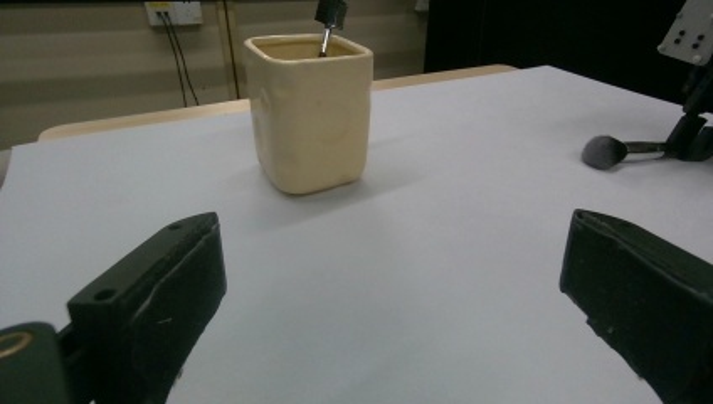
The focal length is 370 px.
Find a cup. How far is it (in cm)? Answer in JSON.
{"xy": [310, 118], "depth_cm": 26.1}
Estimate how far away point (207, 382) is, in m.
0.17
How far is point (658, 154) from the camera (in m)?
0.38
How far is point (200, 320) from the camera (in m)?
0.08
